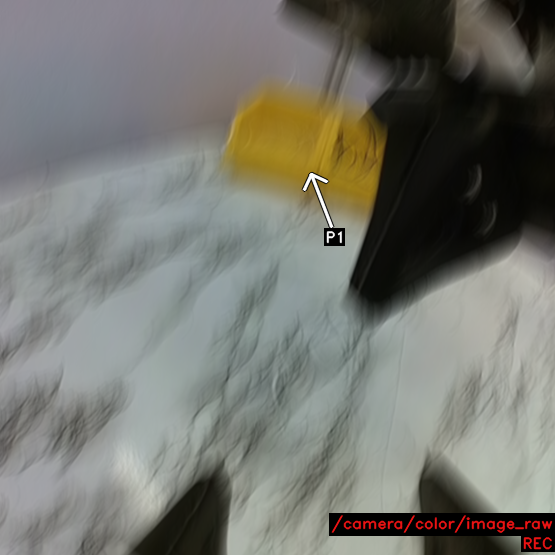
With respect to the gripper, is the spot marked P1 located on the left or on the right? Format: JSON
{"result": "left"}
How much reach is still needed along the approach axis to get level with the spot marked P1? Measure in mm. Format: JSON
{"result_mm": 421}
